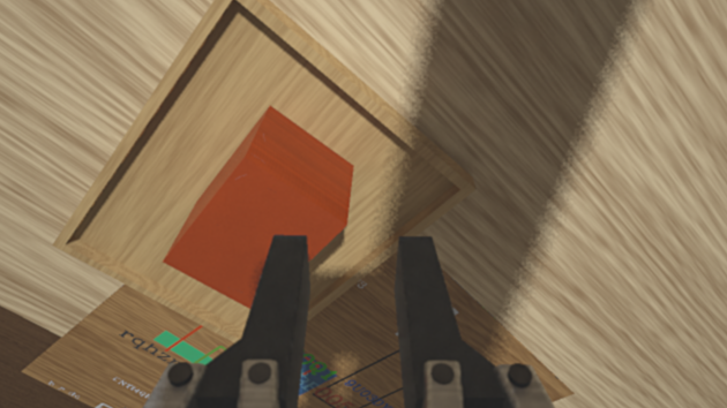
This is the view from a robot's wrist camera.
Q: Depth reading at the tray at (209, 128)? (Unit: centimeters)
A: Approximately 22.5 cm.
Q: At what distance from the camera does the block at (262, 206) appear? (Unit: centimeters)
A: Approximately 19.1 cm.
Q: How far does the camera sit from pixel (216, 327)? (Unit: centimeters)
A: Approximately 29.7 cm.
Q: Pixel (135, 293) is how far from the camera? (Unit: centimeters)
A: Approximately 29.8 cm.
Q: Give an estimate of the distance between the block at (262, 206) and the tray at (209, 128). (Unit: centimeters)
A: Approximately 5.9 cm.
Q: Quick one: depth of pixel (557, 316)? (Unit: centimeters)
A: Approximately 29.5 cm.
